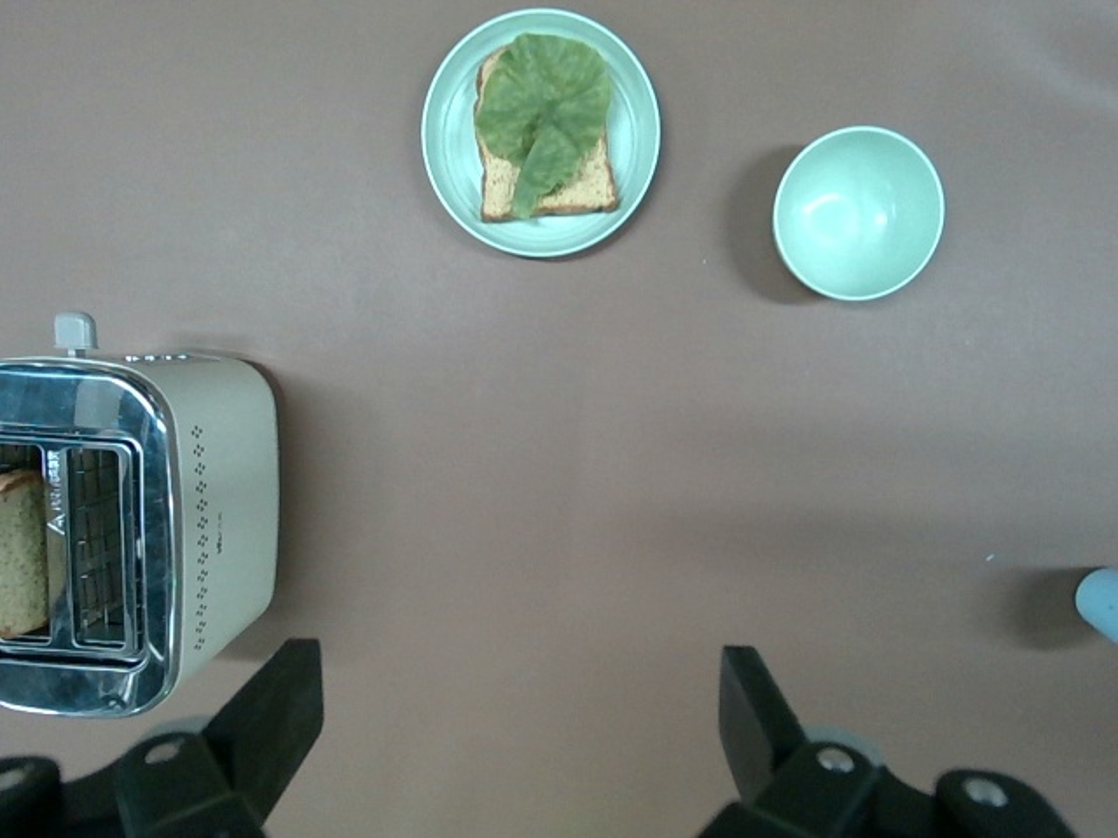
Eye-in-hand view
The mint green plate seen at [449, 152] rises 0.8 in from the tabletop.
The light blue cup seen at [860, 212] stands 2.0 in high.
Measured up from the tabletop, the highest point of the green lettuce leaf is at 1.6 in.
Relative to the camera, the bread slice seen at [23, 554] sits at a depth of 17.5 in.
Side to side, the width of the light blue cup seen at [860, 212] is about 5.1 in.
